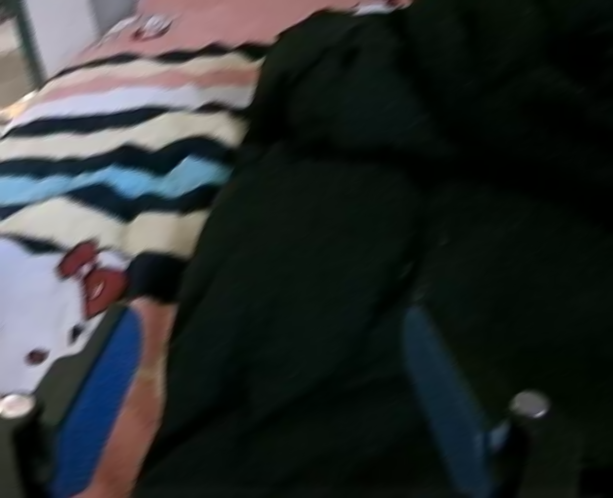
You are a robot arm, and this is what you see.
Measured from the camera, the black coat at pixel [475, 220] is 25.3 cm away.
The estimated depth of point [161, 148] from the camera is 41.7 cm.
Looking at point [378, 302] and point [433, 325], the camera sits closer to point [433, 325].
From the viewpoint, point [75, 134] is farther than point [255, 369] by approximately 25.6 cm.
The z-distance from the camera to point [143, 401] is 22.6 cm.
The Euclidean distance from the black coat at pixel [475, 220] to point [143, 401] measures 20.0 cm.
